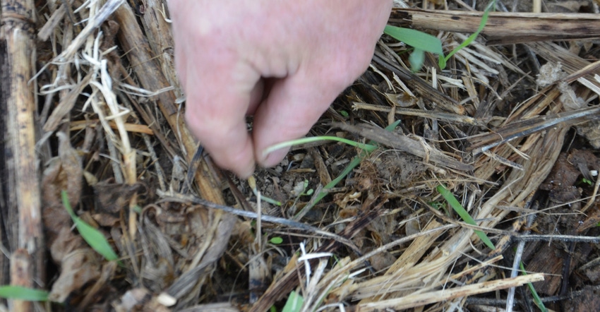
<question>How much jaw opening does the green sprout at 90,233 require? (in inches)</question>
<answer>0.2 in</answer>
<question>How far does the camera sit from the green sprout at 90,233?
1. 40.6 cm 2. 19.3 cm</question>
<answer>2</answer>
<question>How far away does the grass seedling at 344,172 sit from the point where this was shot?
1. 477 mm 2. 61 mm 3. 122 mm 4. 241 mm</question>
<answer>4</answer>
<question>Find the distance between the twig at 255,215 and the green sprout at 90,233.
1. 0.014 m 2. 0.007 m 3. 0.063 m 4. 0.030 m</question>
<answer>3</answer>
